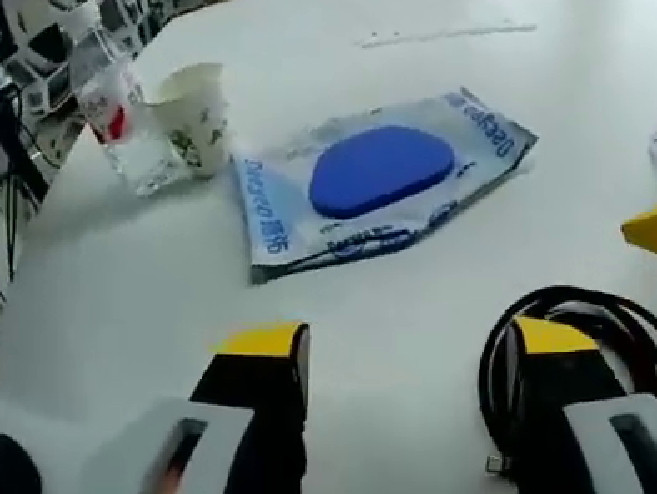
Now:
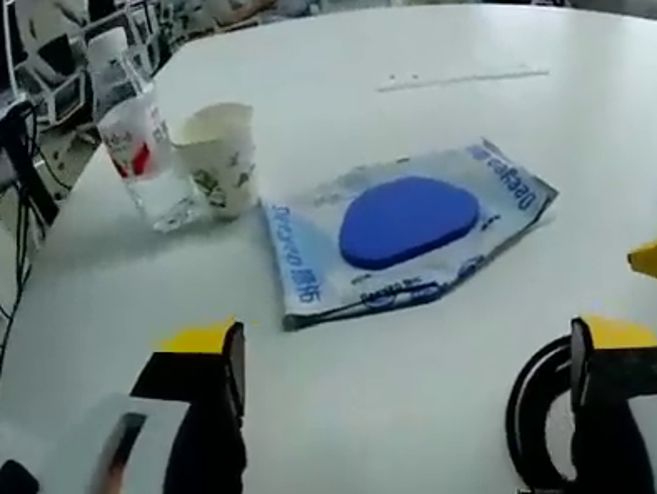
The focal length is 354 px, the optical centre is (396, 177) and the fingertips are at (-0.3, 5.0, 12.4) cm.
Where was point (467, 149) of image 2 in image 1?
[444, 97]
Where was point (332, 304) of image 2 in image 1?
[300, 254]
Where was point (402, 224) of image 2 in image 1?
[374, 173]
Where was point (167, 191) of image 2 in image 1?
[145, 153]
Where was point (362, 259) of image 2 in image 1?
[332, 209]
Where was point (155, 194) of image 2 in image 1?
[133, 157]
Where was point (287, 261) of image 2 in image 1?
[257, 213]
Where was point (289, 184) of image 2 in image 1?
[264, 141]
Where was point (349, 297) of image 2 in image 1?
[317, 246]
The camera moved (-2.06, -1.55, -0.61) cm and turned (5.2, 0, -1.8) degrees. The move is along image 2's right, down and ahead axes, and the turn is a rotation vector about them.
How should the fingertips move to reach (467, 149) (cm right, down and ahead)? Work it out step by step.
Same point in image 1: (444, 97)
Lens distortion: small
Without the rotation = (444, 97) rotated by (-5.2, 0, 1.8) degrees = (445, 132)
Disparity in x = 445 - 467 = -22 px
Pixels from centre = 445 - 396 = 49 px
Depth = (focal length * move right - pixels from centre * move ahead) / disparity = (354 * (-2.06) - 49 * (-0.61)) / (-22) = (-729.24 - (-29.89)) / (-22) = -699.35 / (-22) = 31.8 cm
Right of the camera = (x - centre x) * depth / focal length = (467 - 396) * 31.8 / 354 = 6.4 cm
Down from the camera = (y - centre y) * depth / focal length = (149 - 177) * 31.8 / 354 = -2.5 cm
From the fingertips = (right, down, depth) - fingertips = (6.4, -2.5, 31.8) - (-0.3, 5.0, 12.4) = (6.7, -7.5, 19.4) cm
Between the fingers? no
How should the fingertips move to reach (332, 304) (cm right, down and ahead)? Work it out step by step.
Same point in image 1: (300, 254)
Lens distortion: small
Without the rotation = (300, 254) rotated by (-5.2, 0, 1.8) degrees = (295, 285)
Disparity in x = 295 - 332 = -37 px
Pixels from centre = 295 - 396 = -101 px
Depth = (focal length * move right - pixels from centre * move ahead) / disparity = (354 * (-2.06) - (-101) * (-0.61)) / (-37) = (-729.24 - 61.61) / (-37) = -790.85 / (-37) = 21.4 cm
Right of the camera ≈ -4.1 cm
Down from the camera ≈ 8.2 cm
From the fingertips = (right, down, depth) - fingertips = (-4.1, 8.2, 21.4) - (-0.3, 5.0, 12.4) = (-3.8, 3.2, 9.0) cm
Between the fingers? no
